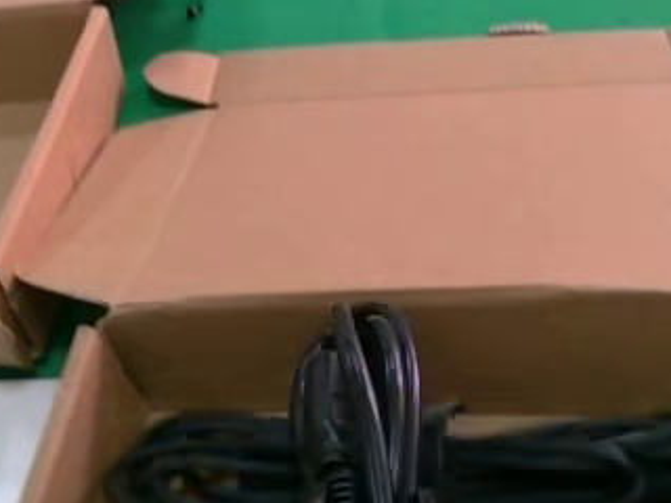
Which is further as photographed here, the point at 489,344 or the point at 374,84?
the point at 374,84

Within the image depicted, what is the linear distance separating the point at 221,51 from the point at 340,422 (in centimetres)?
32.1

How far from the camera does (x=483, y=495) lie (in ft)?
0.875

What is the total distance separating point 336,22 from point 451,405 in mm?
254

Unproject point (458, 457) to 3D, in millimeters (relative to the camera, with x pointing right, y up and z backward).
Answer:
(40, -67, -271)

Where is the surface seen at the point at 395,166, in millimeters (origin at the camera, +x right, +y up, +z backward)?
(26, 37, -351)

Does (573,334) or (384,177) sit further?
(384,177)

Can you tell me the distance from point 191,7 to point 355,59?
11.7 cm

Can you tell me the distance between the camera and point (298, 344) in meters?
0.284

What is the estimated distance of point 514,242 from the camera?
0.299 metres

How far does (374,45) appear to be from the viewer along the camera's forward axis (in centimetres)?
44.0

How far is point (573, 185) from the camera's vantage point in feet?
1.078

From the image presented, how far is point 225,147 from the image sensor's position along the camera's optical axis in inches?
14.89

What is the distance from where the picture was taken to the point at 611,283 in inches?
10.60

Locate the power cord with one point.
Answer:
[359,390]

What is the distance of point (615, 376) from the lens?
0.284 m

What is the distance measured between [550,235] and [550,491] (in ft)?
0.296

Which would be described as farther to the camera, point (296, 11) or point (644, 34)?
point (296, 11)
